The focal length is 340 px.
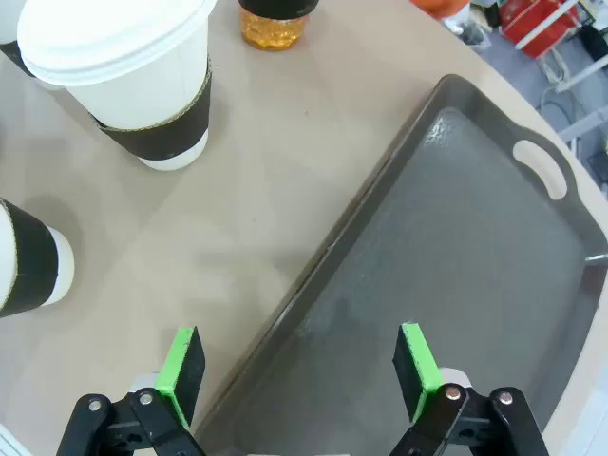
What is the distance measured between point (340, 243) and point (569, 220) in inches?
10.94

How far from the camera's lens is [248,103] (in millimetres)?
261

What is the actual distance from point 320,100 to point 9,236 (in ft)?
0.808

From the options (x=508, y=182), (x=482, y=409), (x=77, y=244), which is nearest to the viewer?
(x=482, y=409)

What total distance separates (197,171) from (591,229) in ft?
1.349

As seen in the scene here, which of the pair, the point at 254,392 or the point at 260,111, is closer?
the point at 254,392

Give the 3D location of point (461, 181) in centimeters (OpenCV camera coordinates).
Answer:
(13.9, -4.8, 28.2)

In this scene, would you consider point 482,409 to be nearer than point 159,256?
Yes

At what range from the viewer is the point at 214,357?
0.233 meters

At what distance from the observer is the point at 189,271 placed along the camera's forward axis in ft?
0.781

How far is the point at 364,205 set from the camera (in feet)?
0.808

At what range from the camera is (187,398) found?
0.099 metres

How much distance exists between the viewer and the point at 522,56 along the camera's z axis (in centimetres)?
153.7

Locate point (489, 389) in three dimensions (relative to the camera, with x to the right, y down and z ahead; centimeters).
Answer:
(17.1, 14.1, 26.4)

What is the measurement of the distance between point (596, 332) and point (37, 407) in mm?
590

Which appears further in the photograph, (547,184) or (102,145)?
(547,184)

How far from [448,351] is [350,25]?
0.312m

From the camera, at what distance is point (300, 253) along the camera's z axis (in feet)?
0.831

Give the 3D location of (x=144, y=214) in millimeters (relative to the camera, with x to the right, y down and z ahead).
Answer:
(-119, -17, 237)

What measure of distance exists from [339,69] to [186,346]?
0.854ft

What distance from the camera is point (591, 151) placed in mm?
1558

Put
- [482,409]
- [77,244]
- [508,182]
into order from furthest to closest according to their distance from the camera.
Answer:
[508,182], [77,244], [482,409]

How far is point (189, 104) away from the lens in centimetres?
16.5
